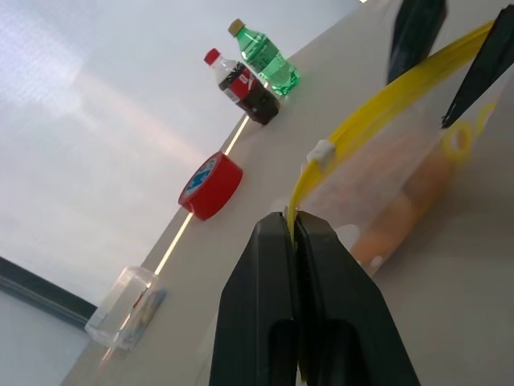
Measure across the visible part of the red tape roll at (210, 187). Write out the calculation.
True size: about 10.2 cm
Edges: (192, 212), (231, 160)
Apparent size = sqrt((231 - 192)^2 + (212 - 160)^2) = 65 px
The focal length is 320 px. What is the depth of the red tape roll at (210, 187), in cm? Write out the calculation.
Depth = focal length * true size / apparent size = 320 * 10.2 / 65 = 50.2 cm
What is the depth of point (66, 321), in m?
0.74
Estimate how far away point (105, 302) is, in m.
0.46
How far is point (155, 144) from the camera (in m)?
0.86
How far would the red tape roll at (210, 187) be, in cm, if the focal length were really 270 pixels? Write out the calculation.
Depth = focal length * true size / apparent size = 270 * 10.2 / 65 = 42.4 cm
